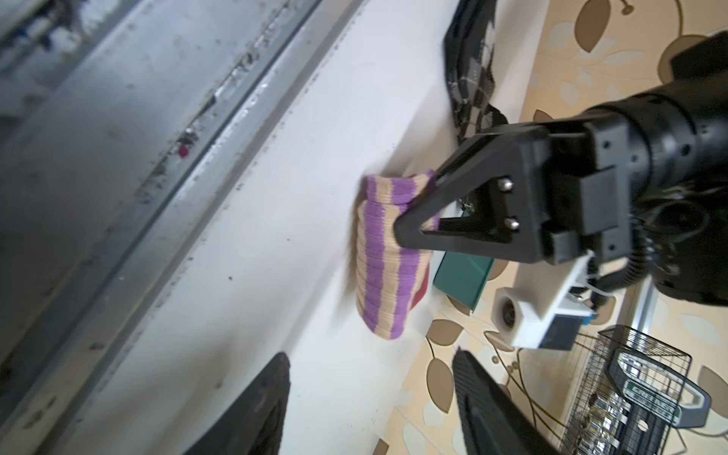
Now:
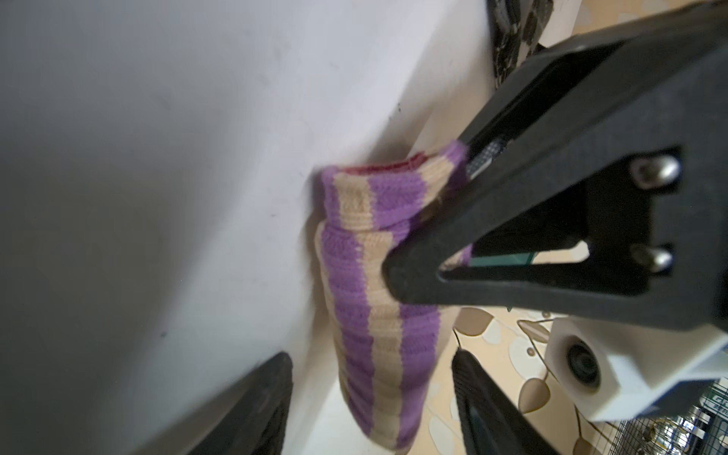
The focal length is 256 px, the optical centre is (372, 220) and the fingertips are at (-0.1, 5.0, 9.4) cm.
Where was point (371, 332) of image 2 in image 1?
[384, 260]
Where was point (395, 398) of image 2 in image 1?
[392, 301]
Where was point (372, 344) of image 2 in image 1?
[383, 268]
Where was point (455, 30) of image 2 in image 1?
[427, 111]
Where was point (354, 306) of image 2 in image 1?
[376, 244]
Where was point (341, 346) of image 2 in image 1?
[363, 274]
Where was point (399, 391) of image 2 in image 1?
[395, 296]
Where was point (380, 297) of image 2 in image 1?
[390, 241]
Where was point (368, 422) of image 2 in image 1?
[375, 321]
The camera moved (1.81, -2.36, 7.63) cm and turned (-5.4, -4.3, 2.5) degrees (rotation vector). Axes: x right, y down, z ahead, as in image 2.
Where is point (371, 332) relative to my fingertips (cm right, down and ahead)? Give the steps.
In image 1: (384, 260)
Lens distortion: small
Corrected for the turn = (384, 260) rotated by (5.4, 4.3, -2.5) degrees = (404, 235)
Disparity in y = 235 − 332 = -97 px
Pixels from centre = 235 − 220 = 15 px
Depth = (focal length × move down − pixels from centre × move ahead) / disparity = (256 × (-2.36) − 15 × 7.63) / (-97) = (-604.16 − 114.45) / (-97) = -718.61 / (-97) = 7.4 cm
Right of the camera ≈ 0.0 cm
Down from the camera ≈ 3.0 cm
From the fingertips = (right, down, depth) − fingertips = (0.0, 3.0, 7.4) − (-0.1, 5.0, 9.4) = (0.1, -2.0, -2.0) cm
Between the fingers? no
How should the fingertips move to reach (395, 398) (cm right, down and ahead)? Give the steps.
In image 1: (392, 301)
Lens distortion: small
Corrected for the turn = (392, 301) rotated by (5.4, 4.3, -2.5) degrees = (414, 274)
Disparity in y = 274 − 398 = -124 px
Pixels from centre = 274 − 220 = 54 px
Depth = (focal length × move down − pixels from centre × move ahead) / disparity = (256 × (-2.36) − 54 × 7.63) / (-124) = (-604.16 − 412.02) / (-124) = -1016.18 / (-124) = 8.2 cm
Right of the camera ≈ 0.7 cm
Down from the camera ≈ 5.4 cm
From the fingertips = (right, down, depth) − fingertips = (0.7, 5.4, 8.2) − (-0.1, 5.0, 9.4) = (0.8, 0.4, -1.2) cm
Between the fingers? yes
